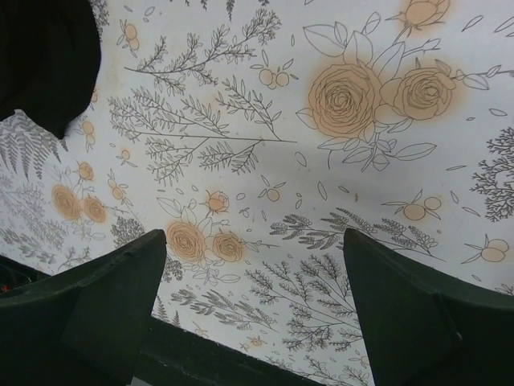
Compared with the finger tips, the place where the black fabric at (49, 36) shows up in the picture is higher.
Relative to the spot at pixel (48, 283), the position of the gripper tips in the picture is higher.
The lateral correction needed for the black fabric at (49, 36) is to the left.
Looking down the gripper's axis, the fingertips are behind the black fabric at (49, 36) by 16.4 centimetres.
